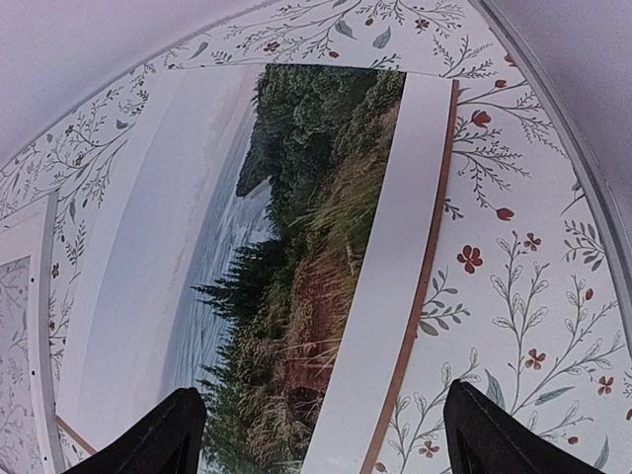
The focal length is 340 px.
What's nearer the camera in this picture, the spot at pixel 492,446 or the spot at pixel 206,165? the spot at pixel 492,446
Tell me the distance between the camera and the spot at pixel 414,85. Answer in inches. 9.3 in
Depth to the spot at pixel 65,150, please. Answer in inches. 13.4 in
